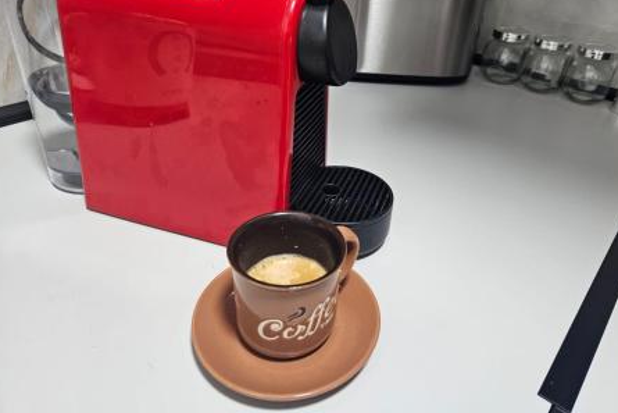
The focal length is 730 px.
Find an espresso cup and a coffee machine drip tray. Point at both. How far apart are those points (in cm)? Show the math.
Espresso cup: pixel (296, 302), depth ≈ 42.8 cm
Coffee machine drip tray: pixel (349, 202), depth ≈ 56.5 cm
Difference across the image ≈ 6.1 cm
Depth difference = 56.5 − 42.8 = 13.7 cm
Total distance = √(difference across the image² + depth difference²) = √(6.1² + 13.7²) = 15.0 cm
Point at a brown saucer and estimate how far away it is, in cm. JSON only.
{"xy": [290, 371], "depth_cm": 45.0}
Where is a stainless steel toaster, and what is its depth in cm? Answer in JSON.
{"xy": [411, 6], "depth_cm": 85.2}
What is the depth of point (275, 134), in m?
0.507
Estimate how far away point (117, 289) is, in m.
0.513
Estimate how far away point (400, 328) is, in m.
0.499
